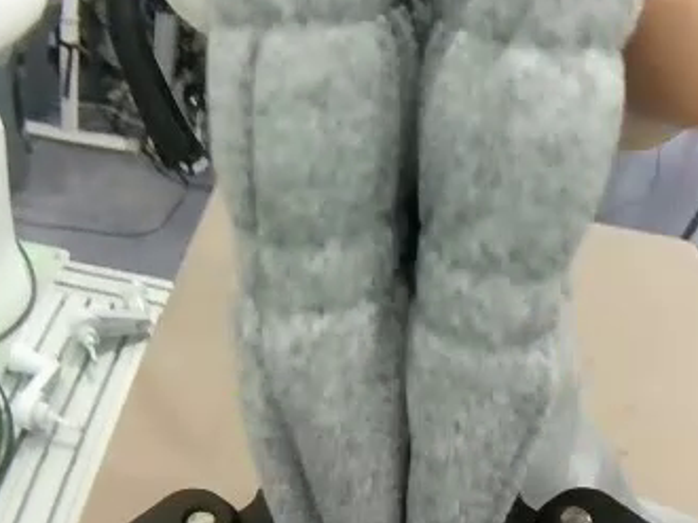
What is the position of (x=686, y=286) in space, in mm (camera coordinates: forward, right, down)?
(824, 384, 34)

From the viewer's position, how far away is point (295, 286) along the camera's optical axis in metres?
0.069

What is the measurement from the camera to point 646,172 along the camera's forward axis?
3.102 meters

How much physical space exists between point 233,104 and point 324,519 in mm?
43

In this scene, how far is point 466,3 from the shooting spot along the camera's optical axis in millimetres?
58

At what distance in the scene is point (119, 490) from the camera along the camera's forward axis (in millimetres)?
509

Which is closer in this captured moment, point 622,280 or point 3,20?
point 3,20

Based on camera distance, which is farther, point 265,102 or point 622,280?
point 622,280

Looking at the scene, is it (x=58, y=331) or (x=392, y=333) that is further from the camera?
(x=58, y=331)

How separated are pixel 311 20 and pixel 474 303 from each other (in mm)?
28

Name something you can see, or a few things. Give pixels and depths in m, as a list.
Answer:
- bunched fabric (413, 255): 0.072 m

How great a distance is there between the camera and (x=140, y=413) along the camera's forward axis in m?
0.569

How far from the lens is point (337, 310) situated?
69 millimetres

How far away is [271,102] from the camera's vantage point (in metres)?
0.061

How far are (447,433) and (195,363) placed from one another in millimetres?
574

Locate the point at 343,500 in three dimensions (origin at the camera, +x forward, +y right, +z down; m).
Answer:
(0.075, -0.001, 0.024)

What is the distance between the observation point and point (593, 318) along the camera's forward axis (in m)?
0.757
